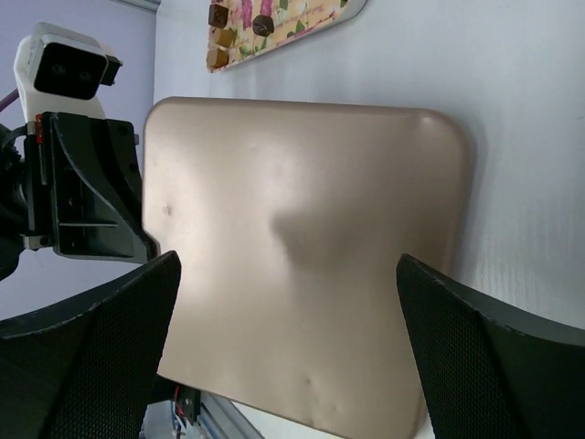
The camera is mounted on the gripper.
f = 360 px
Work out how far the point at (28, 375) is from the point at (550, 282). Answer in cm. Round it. Approx. 17 cm.
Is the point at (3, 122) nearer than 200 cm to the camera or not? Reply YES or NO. YES.
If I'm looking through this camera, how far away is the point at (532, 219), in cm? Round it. Approx. 15 cm.
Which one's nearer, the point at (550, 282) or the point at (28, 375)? The point at (28, 375).
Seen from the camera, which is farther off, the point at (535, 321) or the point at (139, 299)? The point at (139, 299).
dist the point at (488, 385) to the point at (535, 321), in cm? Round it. Approx. 2 cm.
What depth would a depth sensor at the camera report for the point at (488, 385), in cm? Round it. Approx. 8 cm.
